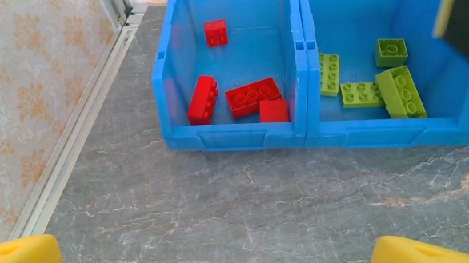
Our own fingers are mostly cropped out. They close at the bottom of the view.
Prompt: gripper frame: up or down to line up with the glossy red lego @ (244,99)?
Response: down

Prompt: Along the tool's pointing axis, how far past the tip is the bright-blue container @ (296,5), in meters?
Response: 0.296

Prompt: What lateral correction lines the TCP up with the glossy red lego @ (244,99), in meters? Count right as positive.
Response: 0.035

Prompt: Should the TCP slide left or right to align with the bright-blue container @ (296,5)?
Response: right

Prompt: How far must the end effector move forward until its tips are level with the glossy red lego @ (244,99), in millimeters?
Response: 303

